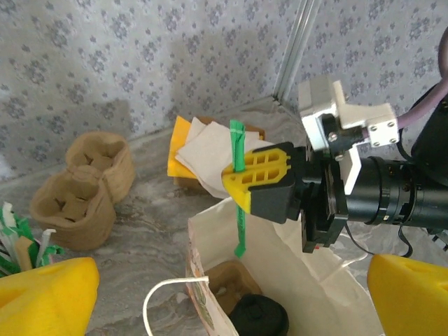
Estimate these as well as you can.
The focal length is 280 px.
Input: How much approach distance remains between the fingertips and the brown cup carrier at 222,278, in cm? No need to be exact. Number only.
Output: 30
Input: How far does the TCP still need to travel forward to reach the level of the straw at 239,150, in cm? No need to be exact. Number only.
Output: 14
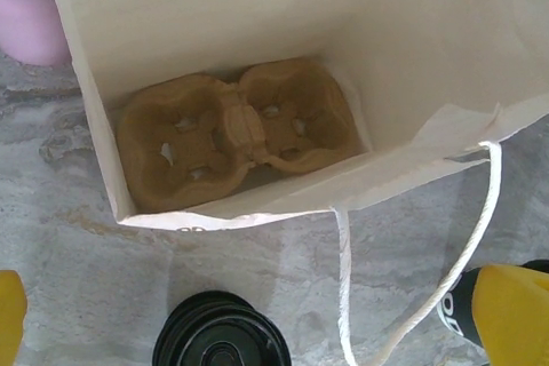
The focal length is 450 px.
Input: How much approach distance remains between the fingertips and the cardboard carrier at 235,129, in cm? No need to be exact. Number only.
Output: 26
